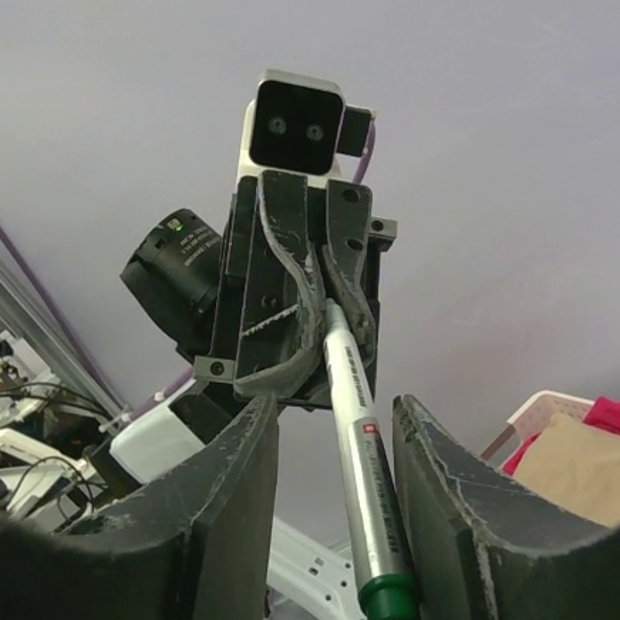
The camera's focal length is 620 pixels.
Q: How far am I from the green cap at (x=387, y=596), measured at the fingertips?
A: Around 5.2 centimeters
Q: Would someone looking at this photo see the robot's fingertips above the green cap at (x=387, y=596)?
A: Yes
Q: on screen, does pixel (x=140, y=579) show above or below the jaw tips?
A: Below
